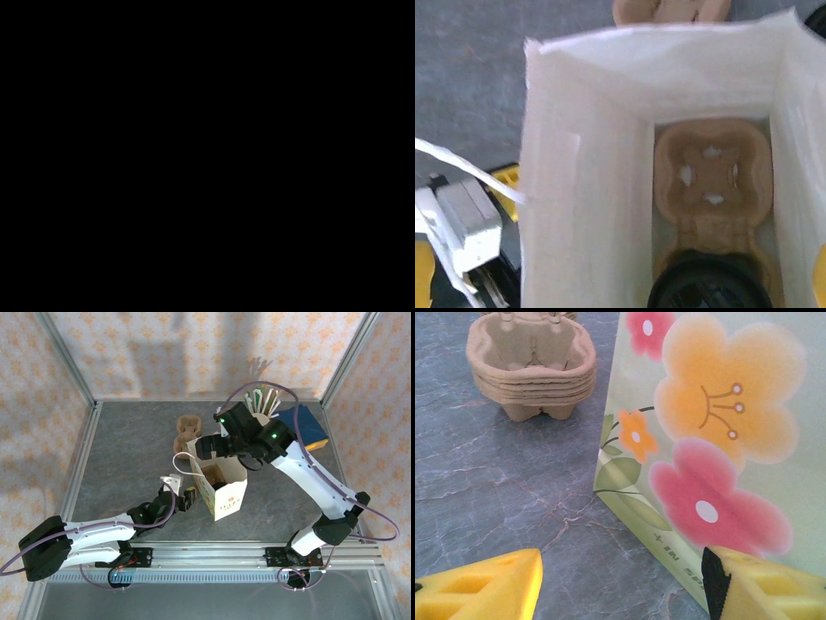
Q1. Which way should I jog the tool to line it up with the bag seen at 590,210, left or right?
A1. From what I can see, left.

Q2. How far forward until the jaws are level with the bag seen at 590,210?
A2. Estimated 11.1 cm.

